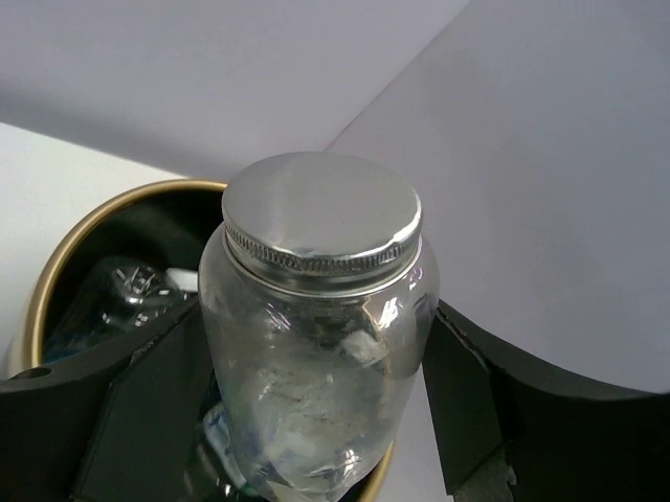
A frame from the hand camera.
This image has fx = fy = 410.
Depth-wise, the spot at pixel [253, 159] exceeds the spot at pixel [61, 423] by 62 cm.
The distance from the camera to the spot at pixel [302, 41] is 52 cm.
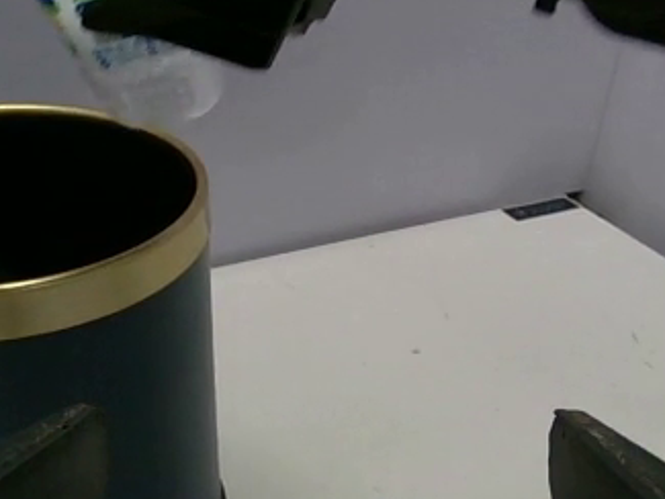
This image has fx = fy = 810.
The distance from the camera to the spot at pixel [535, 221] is 102 cm.
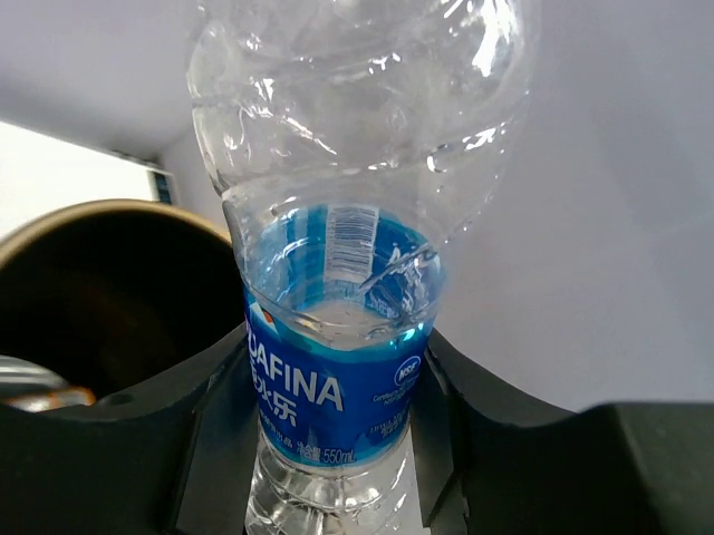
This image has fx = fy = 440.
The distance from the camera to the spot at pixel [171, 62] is 51 cm.
